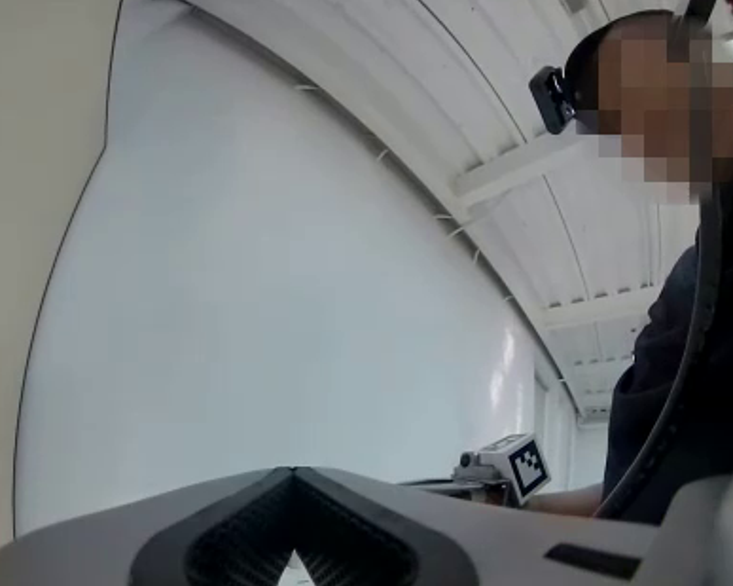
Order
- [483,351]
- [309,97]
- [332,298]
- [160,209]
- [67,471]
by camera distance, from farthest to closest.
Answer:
[483,351] > [309,97] > [332,298] > [160,209] > [67,471]

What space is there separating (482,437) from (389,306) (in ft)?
3.98

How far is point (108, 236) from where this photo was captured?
56.5cm

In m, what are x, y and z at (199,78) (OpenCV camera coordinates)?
(-0.621, -0.925, 0.934)

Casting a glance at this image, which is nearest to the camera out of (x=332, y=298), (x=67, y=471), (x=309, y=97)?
(x=67, y=471)

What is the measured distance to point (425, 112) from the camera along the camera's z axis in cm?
162.2

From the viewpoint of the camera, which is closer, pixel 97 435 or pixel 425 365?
pixel 97 435

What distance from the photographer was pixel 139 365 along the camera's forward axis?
0.55m

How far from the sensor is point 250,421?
735mm

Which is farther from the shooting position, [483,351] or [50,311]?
[483,351]

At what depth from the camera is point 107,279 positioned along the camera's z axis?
21.20 inches

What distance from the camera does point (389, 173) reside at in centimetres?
175.5

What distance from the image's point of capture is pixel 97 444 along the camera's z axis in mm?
415

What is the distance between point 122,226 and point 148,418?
0.53 metres

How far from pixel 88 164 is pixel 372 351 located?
117.7 cm

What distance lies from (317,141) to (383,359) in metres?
1.08

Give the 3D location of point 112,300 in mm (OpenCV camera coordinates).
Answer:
(-624, 1, 539)

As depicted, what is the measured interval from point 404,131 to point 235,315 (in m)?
1.50

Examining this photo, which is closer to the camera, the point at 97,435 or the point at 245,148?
the point at 97,435

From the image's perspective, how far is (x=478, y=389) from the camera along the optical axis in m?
1.90

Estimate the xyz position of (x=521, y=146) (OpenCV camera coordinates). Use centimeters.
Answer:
(96.3, -87.9, 166.8)

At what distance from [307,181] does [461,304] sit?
1290 mm

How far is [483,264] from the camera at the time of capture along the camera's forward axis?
2525 millimetres
